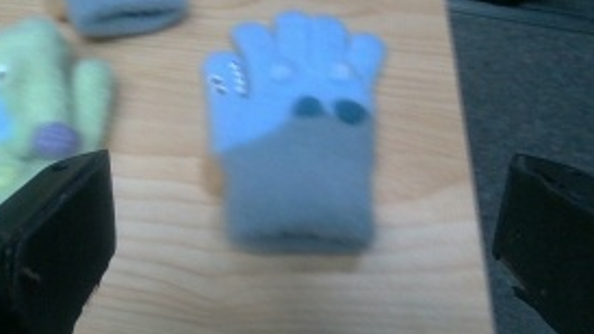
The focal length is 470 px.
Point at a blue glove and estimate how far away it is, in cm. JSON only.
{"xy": [291, 133], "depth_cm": 19.7}
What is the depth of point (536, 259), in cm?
8.0
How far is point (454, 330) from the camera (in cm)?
16.7
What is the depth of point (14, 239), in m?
0.063
